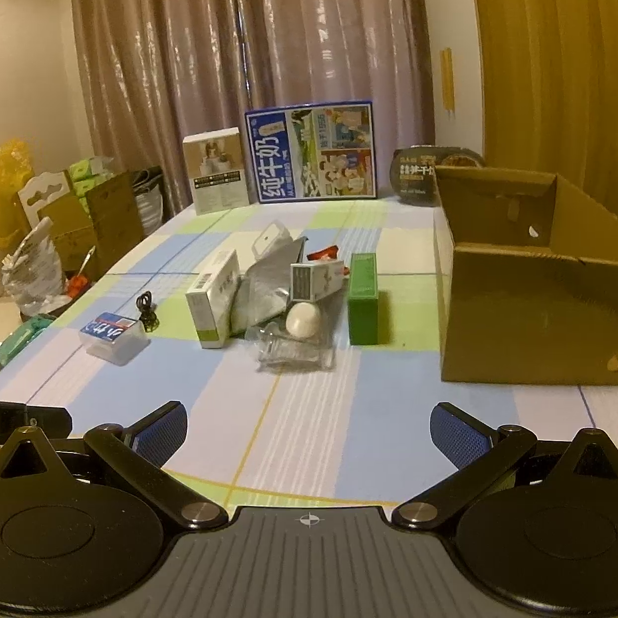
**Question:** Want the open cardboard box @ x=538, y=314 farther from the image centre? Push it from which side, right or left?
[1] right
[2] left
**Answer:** 2

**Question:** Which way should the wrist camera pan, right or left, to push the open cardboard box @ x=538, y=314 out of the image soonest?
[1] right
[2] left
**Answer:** 2

